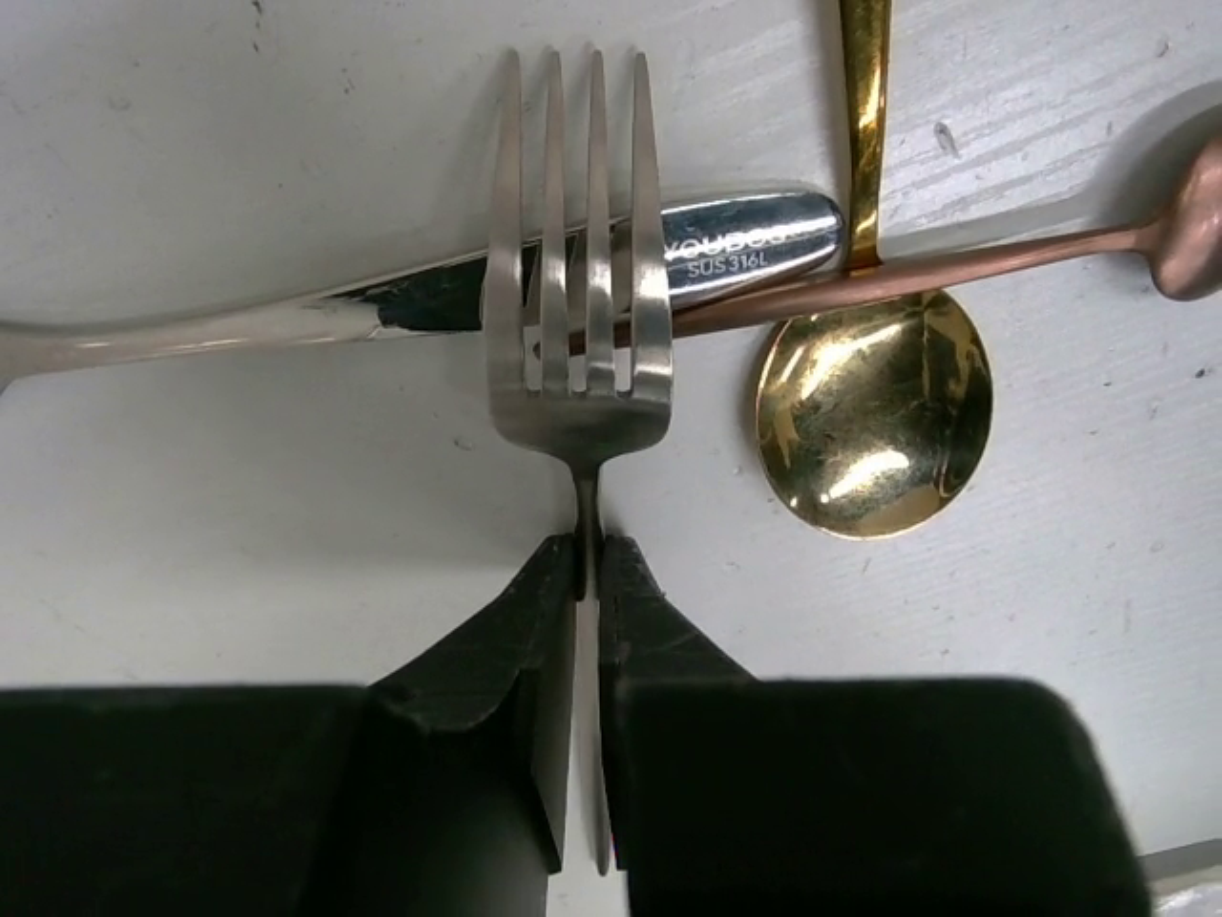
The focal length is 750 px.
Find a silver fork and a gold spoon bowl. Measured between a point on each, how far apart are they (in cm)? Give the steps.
Silver fork: pixel (579, 325), depth: about 10.7 cm
Gold spoon bowl: pixel (875, 411), depth: about 12.6 cm
Difference in the image plane: about 5.0 cm
Depth difference = 12.6 - 10.7 = 1.9 cm
Total distance = sqrt(difference in the image plane^2 + depth difference^2) = sqrt(5.0^2 + 1.9^2) = 5.3 cm
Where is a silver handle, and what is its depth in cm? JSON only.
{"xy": [749, 239], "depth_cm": 11.0}
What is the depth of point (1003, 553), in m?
0.159
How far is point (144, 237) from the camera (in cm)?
10.6
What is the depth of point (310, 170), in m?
0.102
